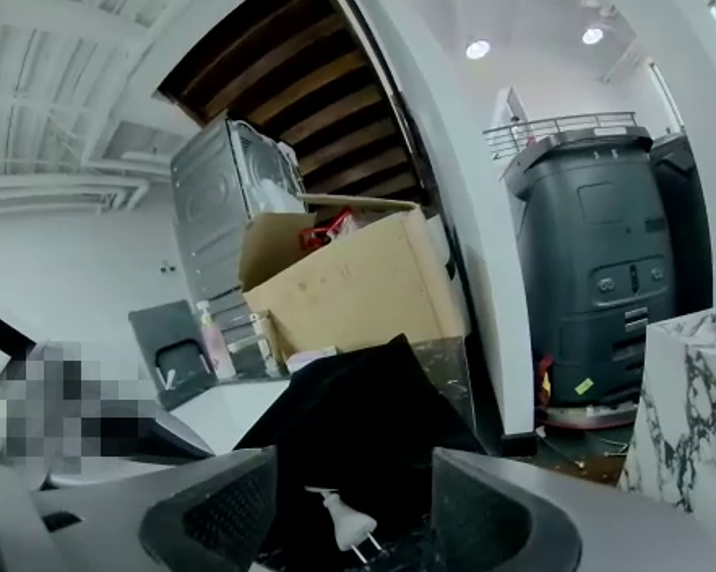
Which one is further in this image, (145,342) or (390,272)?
(145,342)

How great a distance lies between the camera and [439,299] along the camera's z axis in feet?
1.712

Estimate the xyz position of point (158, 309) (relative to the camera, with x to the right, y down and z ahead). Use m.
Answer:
(-1.847, 0.151, 1.894)

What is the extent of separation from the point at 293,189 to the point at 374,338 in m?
1.074

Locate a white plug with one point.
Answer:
(348, 527)

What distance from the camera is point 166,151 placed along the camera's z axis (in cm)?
178.5

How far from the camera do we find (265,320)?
0.650m

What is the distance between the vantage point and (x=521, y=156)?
73.3 cm

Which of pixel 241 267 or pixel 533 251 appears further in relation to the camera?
pixel 533 251

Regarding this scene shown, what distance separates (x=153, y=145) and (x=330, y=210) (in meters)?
1.702

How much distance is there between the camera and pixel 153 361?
168.6 centimetres

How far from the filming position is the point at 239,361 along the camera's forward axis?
736 mm

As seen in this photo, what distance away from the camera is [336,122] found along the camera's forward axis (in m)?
1.685

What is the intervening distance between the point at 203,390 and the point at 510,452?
1.076m

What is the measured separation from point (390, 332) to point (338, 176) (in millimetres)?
1918

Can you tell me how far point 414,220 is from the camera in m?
0.504

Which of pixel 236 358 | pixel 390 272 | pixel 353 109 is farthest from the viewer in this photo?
pixel 353 109

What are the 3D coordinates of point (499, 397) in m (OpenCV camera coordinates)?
(0.546, 0.406, 0.798)
